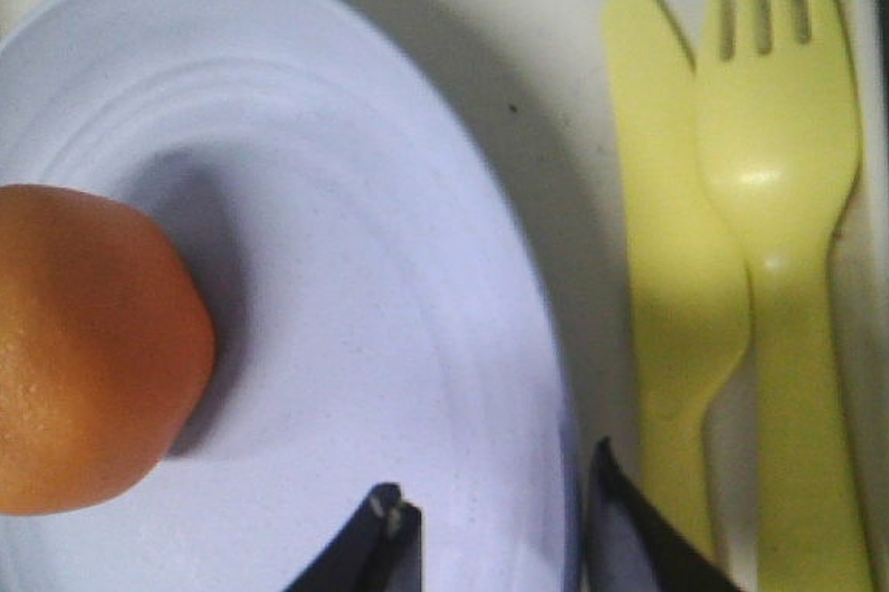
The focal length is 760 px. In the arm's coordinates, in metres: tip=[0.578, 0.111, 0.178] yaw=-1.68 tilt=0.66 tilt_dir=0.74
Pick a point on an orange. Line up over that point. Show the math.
Orange: at (102, 321)
Where the gripper would land: (566, 512)
Error right in the image ≈ -0.084 m
Error up in the image ≈ 0.036 m
Image right, in the arm's axes = (cos(yaw), sin(yaw)) = (cos(-1.68), sin(-1.68)) = (-0.109, -0.994)
Image up, in the arm's axes = (-sin(yaw), cos(yaw)) = (0.994, -0.109)
Move = error right × image right + error up × image up = -0.084 × (-0.109, -0.994) + 0.036 × (0.994, -0.109) = (0.045, 0.080) m
Target = tip + move = (0.578, 0.111) + (0.045, 0.080) = (0.623, 0.191) m
Distance to move = √(0.045² + 0.080²) = 0.092 m
Lined up before the move (within 0.02 m)? 0.092 ≥ 0.02, so no
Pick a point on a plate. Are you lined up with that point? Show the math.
Plate: at (339, 220)
Where the gripper would land: (566, 512)
Error right in the image ≈ -0.058 m
Error up in the image ≈ 0.060 m
Image right, in the arm's axes = (cos(yaw), sin(yaw)) = (cos(-1.68), sin(-1.68)) = (-0.109, -0.994)
Image up, in the arm's axes = (-sin(yaw), cos(yaw)) = (0.994, -0.109)
Move = error right × image right + error up × image up = -0.058 × (-0.109, -0.994) + 0.060 × (0.994, -0.109) = (0.066, 0.051) m
Target = tip + move = (0.578, 0.111) + (0.066, 0.051) = (0.644, 0.162) m
Distance to move = √(0.066² + 0.051²) = 0.083 m
Lined up (within 0.02 m)? 0.083 ≥ 0.02, so no
